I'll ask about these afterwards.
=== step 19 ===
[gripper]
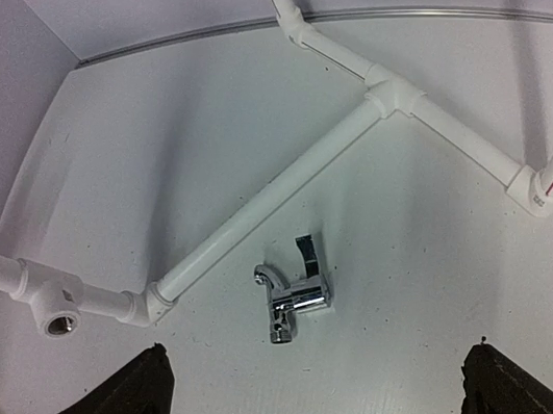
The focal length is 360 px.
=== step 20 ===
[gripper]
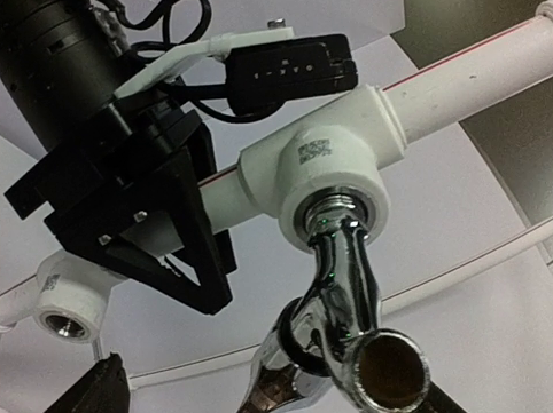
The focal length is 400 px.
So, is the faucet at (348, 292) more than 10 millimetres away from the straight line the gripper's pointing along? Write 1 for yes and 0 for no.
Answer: 1
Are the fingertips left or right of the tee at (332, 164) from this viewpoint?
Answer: left
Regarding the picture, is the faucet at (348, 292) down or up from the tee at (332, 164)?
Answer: down
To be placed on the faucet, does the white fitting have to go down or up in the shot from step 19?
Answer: down
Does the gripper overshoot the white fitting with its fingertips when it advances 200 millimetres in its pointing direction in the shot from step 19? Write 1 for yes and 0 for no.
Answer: 0
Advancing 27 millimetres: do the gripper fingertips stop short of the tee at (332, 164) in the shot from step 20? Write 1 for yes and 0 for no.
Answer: 1
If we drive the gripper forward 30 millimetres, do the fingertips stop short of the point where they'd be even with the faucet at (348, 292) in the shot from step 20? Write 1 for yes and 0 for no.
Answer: 0
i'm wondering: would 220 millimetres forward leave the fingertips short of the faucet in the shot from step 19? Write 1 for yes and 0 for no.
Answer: 0
